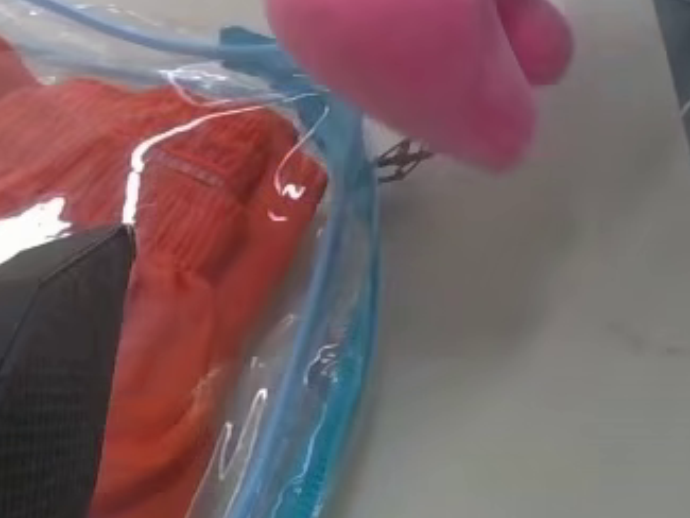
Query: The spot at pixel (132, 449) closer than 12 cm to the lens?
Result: No.
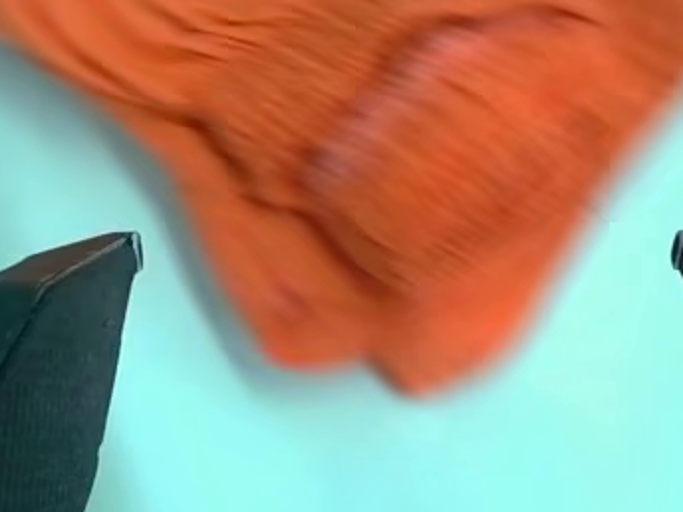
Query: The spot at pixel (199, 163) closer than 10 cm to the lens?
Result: No.
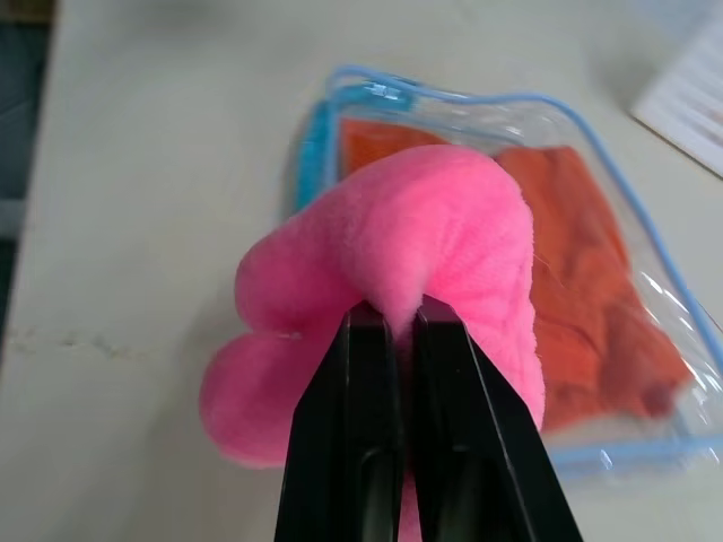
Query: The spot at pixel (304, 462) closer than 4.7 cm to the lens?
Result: No.
